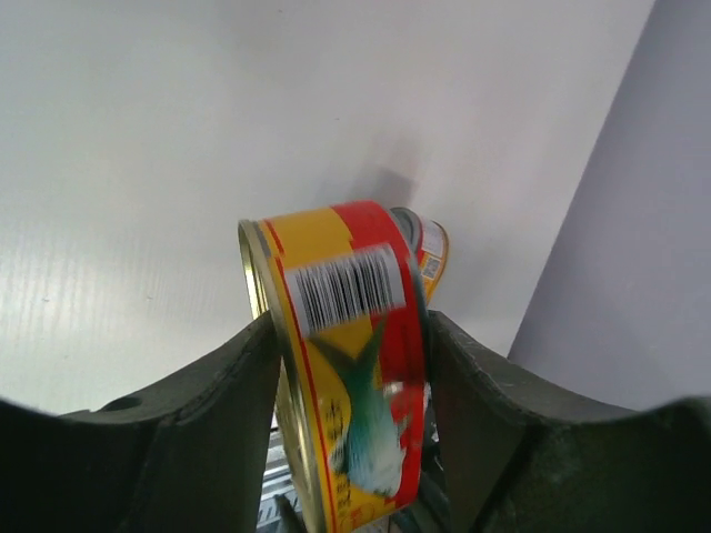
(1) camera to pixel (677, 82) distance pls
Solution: approximately 581 mm
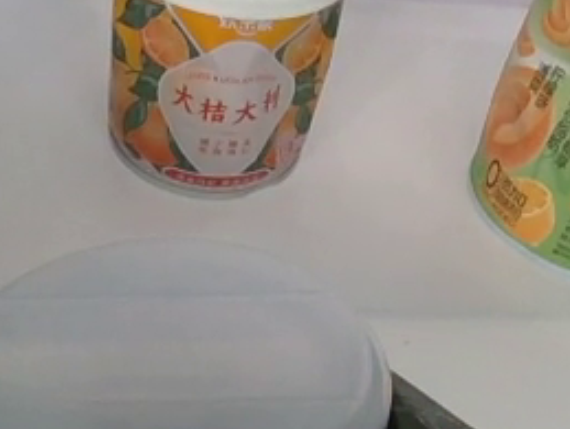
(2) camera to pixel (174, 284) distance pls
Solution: approximately 130 mm
